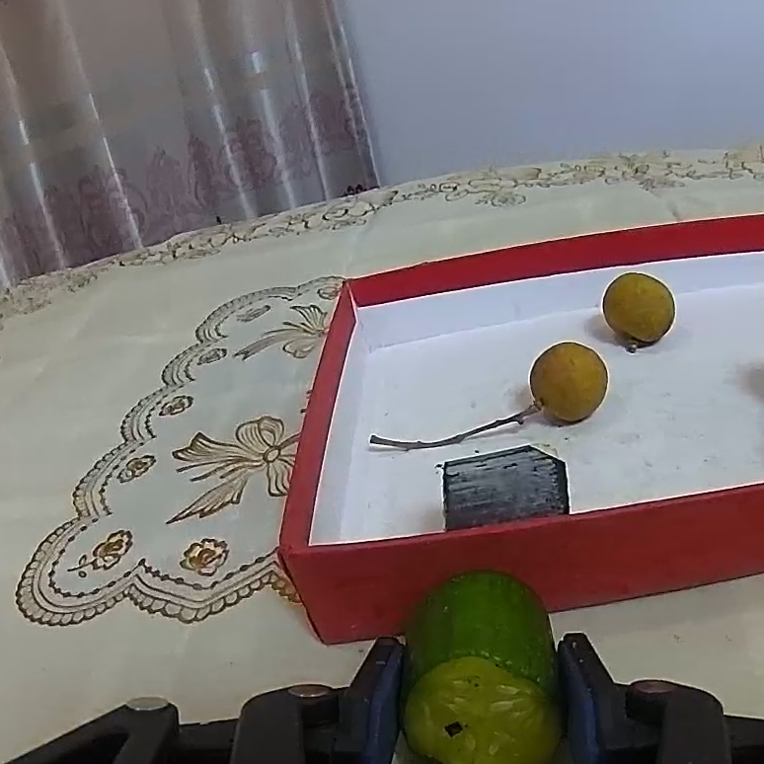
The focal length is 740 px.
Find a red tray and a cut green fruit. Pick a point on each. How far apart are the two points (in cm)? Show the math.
Red tray: at (357, 581), depth ≈ 17.3 cm
Cut green fruit: at (478, 720), depth ≈ 12.5 cm
Difference across the image ≈ 3.4 cm
Depth difference = 17.3 − 12.5 = 4.8 cm
Distance = √(difference across the image² + depth difference²) = √(3.4² + 4.8²) = 5.9 cm
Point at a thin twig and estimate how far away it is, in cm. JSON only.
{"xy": [533, 408], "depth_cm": 25.0}
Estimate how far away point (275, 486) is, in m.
0.254
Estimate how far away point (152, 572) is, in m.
0.224
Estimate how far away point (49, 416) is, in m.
0.344
